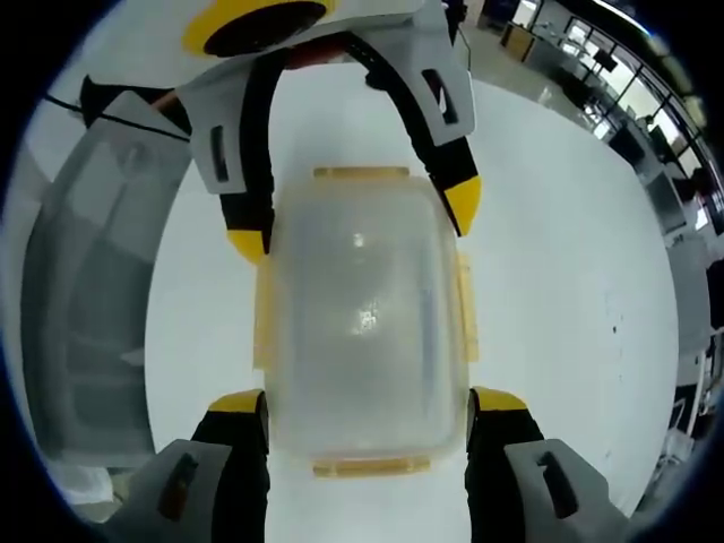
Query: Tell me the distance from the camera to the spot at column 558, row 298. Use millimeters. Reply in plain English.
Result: Roughly 198 millimeters from the viewpoint.
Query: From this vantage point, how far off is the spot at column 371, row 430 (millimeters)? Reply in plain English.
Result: It's about 138 millimeters away.
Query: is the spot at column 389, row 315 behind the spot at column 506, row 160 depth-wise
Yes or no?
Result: No
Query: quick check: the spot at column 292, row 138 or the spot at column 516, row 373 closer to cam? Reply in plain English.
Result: The spot at column 516, row 373 sits closer.
